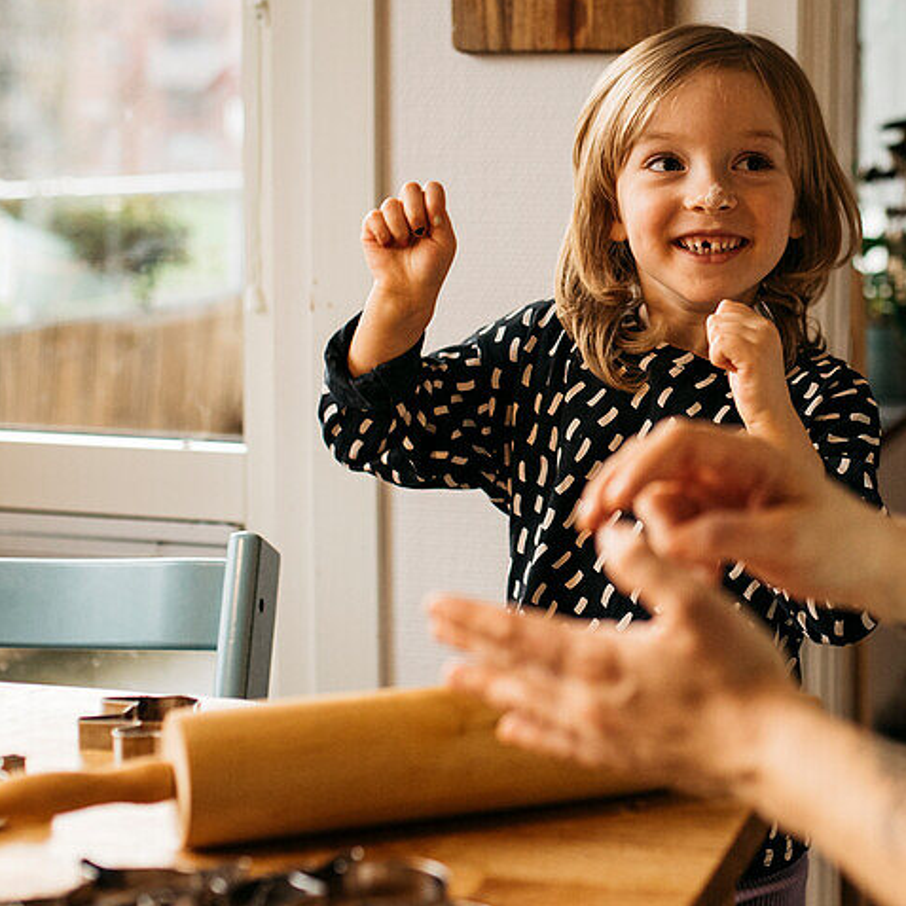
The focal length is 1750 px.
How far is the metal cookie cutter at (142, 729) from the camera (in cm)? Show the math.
Edges: (79, 747), (198, 700)
Physical size across the line of sight ≈ 8.2 cm
Size in the image = sqrt((198 - 79)^2 + (747 - 700)^2) = 128 px
Distance = focal length * physical size / size in the image = 1750 * 8.2 / 128 = 112.1 cm
